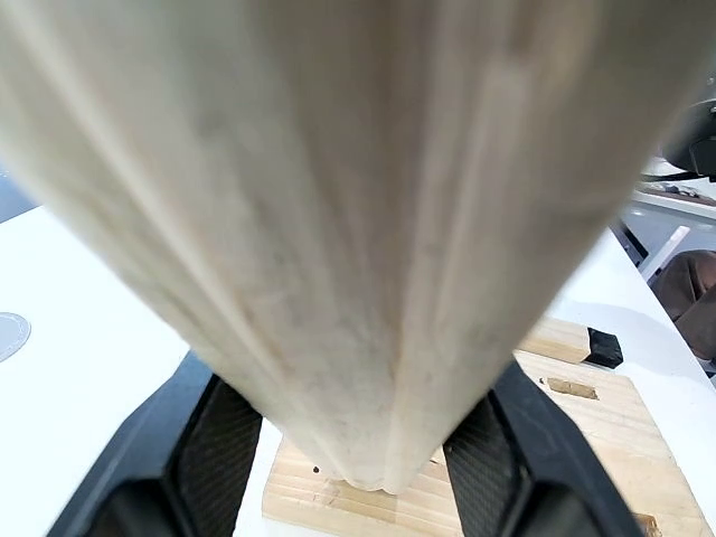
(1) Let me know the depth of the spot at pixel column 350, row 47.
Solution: 4.6 cm
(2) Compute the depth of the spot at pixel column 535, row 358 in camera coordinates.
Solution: 26.8 cm
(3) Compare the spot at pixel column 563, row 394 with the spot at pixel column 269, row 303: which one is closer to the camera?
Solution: The spot at pixel column 269, row 303
